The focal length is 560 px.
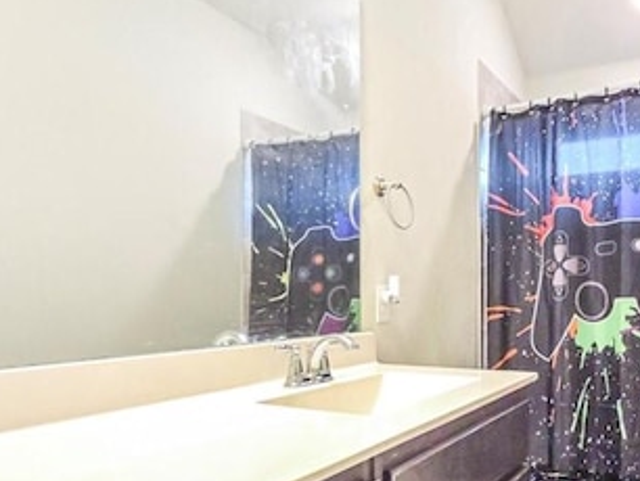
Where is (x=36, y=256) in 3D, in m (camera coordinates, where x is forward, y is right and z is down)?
(1.08, -0.46, 0.03)

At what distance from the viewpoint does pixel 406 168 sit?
1.97 meters

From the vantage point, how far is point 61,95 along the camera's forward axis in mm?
1149

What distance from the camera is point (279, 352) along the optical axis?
1436 mm

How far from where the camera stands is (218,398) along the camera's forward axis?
1213 mm

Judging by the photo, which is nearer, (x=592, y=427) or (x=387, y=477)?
(x=387, y=477)

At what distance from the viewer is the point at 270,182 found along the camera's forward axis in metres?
1.50

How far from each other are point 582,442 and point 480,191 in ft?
3.86

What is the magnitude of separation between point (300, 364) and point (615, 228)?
1.46 meters

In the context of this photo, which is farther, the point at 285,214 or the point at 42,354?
the point at 285,214

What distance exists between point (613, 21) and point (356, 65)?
1632 mm

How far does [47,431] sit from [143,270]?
36 centimetres

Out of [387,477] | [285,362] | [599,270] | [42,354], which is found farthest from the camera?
[599,270]

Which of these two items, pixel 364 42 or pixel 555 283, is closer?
pixel 364 42

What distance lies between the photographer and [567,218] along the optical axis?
220 cm

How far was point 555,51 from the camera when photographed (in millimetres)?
2817

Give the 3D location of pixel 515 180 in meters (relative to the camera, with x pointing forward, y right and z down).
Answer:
(2.37, 0.87, -0.27)

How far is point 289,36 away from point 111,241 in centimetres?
75

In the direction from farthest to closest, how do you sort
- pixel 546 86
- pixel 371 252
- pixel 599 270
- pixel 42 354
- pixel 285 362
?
pixel 546 86 > pixel 599 270 > pixel 371 252 > pixel 285 362 > pixel 42 354

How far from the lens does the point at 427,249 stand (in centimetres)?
206

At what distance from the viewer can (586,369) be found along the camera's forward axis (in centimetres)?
207

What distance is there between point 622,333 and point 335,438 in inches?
66.5

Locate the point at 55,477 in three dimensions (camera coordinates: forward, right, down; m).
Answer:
(0.85, -0.35, 0.33)
